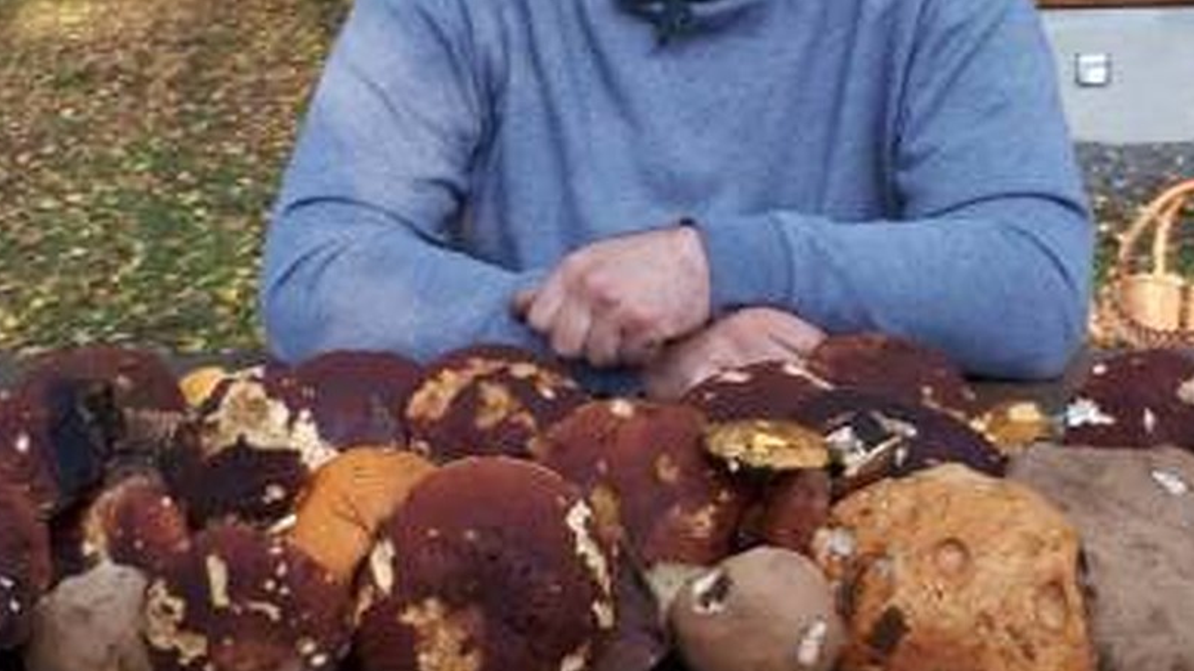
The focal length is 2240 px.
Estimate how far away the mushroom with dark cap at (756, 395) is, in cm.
159.2
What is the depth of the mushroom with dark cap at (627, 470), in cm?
146.9
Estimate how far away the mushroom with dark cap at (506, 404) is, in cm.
158.5
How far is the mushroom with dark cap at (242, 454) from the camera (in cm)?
151.4
